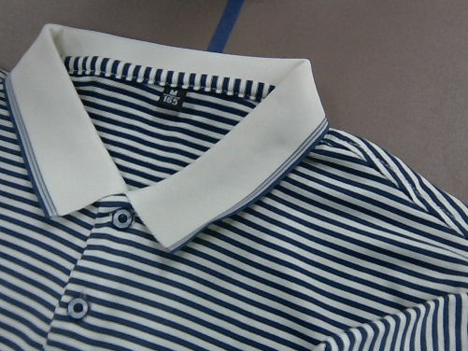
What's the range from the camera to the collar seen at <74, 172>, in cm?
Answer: 23.9
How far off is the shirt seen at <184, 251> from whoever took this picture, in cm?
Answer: 23.0
